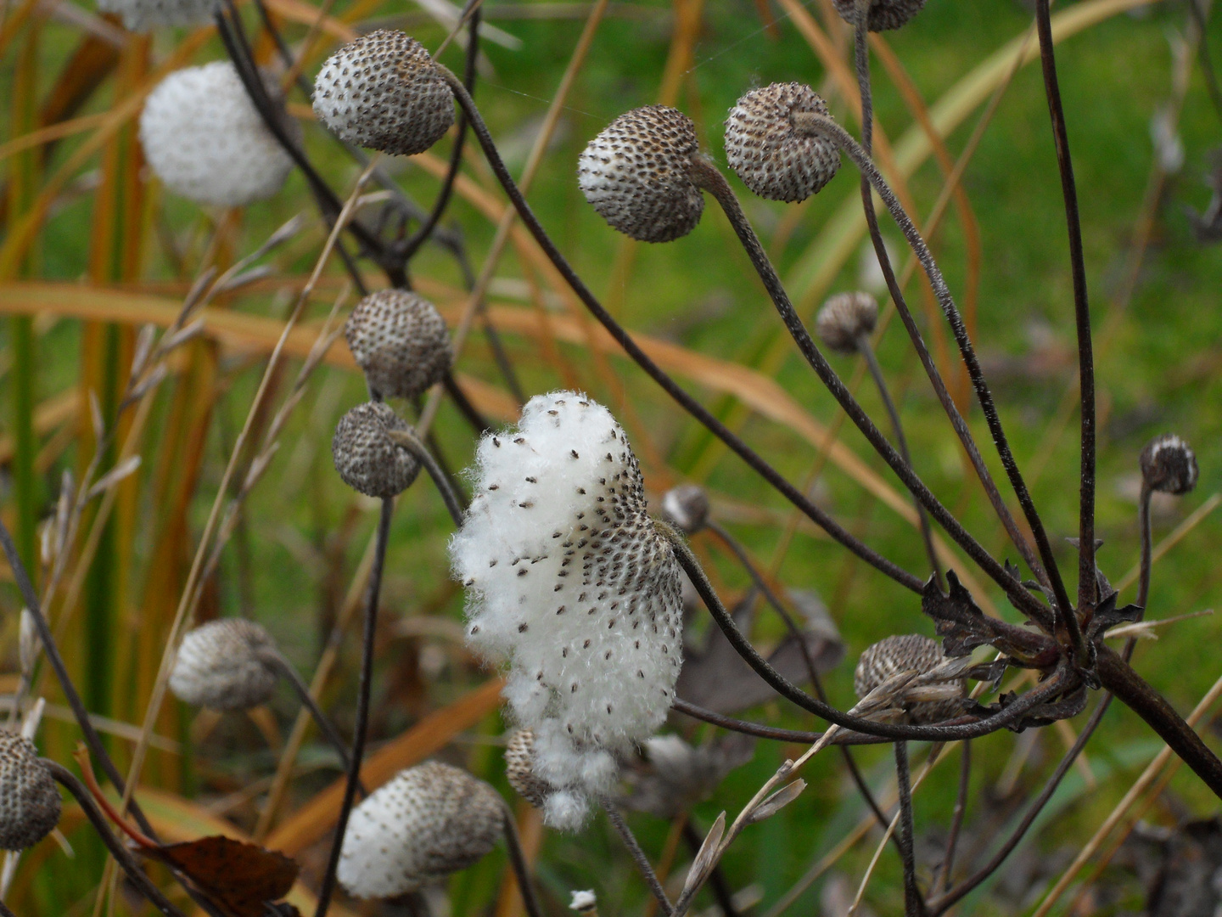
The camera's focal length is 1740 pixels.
straight-line distance the white fluffy seed head @ <571, 593> to the spot at pixel <650, 667>:
0.010 m
deeper of the white fluffy seed head @ <571, 593> and the spot at pixel <401, 368>:
the spot at pixel <401, 368>
measured distance the spot at pixel <377, 59> to the spot at pixel <605, 598>:
0.059 m
